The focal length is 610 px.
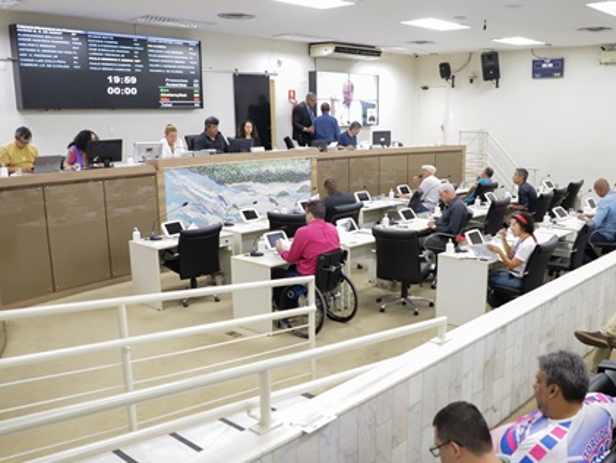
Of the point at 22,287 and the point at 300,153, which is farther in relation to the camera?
the point at 300,153

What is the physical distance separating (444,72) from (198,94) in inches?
261

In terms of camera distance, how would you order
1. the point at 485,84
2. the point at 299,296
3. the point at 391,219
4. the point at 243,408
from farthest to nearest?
the point at 485,84, the point at 391,219, the point at 299,296, the point at 243,408

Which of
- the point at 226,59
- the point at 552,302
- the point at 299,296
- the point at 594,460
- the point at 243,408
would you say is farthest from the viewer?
the point at 226,59

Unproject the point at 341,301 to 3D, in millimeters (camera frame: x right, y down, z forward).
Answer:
(345, 706, 6195)

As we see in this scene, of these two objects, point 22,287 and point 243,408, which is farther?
point 22,287

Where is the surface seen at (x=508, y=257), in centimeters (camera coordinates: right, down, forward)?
(182, 23, 543)

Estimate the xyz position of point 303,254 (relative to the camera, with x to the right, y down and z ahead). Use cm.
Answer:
(-3, 20, 548)

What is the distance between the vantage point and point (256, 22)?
31.8 ft

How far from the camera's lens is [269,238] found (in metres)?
6.20

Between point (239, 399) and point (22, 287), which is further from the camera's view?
point (22, 287)

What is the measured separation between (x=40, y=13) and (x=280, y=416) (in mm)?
8305

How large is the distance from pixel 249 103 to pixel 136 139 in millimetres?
2441

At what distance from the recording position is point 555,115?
13.3m

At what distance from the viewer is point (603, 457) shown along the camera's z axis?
7.34 feet

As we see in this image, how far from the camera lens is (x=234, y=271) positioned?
603 centimetres

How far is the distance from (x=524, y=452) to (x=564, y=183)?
1229cm

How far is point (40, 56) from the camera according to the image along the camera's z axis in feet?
29.4

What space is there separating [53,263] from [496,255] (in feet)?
15.3

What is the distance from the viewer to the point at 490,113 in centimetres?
1437

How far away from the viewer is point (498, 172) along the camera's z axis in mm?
14362

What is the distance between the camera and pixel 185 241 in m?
6.35

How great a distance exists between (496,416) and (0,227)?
5197 mm
